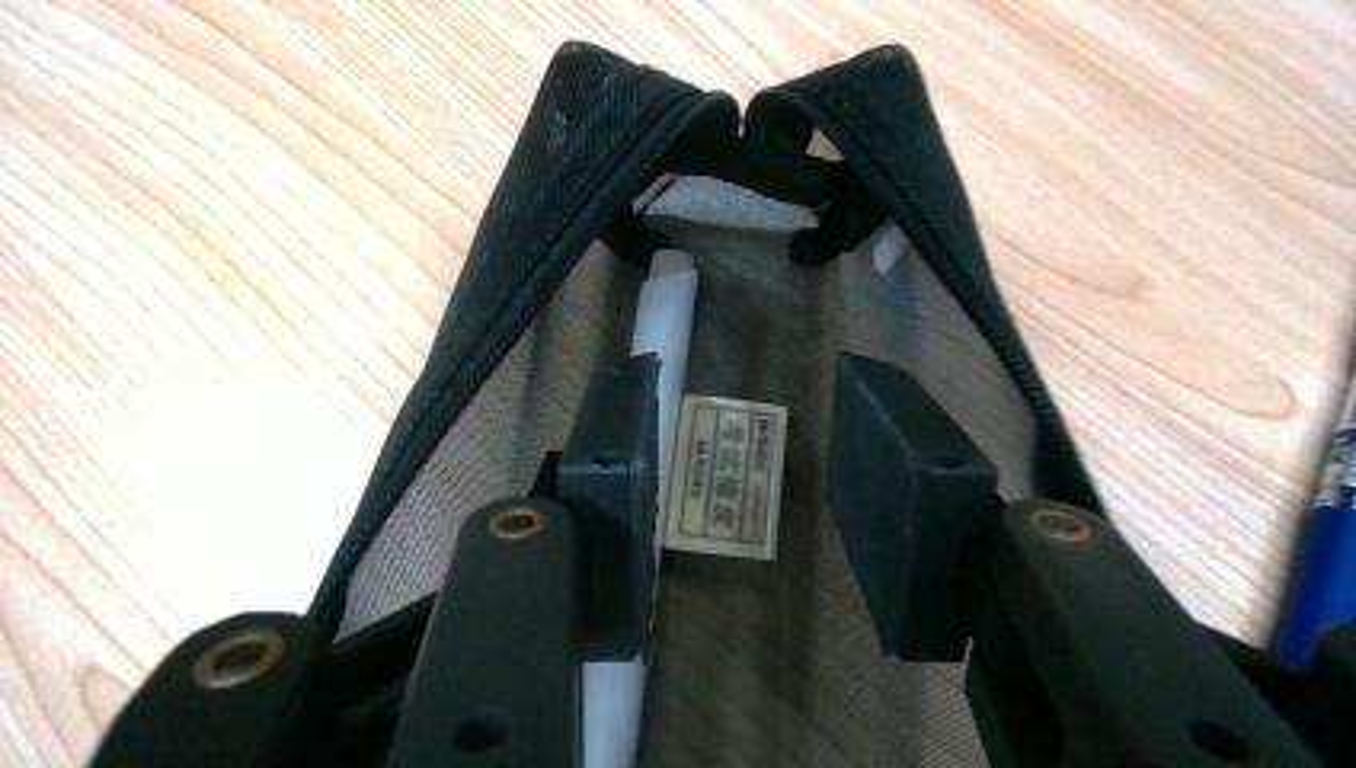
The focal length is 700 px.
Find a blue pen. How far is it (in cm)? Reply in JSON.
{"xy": [1319, 561], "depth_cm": 14.4}
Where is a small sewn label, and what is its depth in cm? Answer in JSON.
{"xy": [730, 478], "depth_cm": 14.8}
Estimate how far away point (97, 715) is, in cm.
14.2
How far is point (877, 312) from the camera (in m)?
0.166
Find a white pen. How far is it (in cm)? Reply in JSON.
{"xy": [663, 321], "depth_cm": 15.4}
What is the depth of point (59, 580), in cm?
14.9
